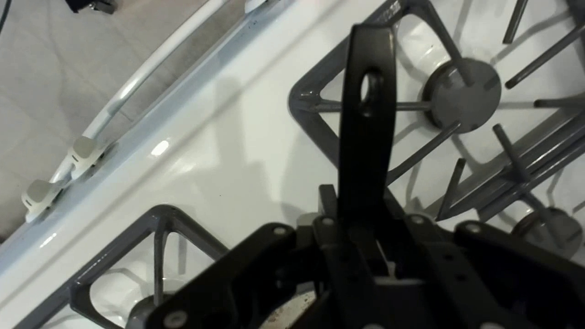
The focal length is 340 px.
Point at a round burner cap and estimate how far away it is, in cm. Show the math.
Position in the image: (464, 103)
Endpoints: (425, 86), (498, 104)
Apparent size = √((498 − 425)² + (104 − 86)²) = 75 px
True size ≈ 7.0 cm
Distance = focal length × true size / apparent size = 340 × 7.0 / 75 = 31.7 cm
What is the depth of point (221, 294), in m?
0.090
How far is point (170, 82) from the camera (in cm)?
117.8
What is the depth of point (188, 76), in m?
0.375
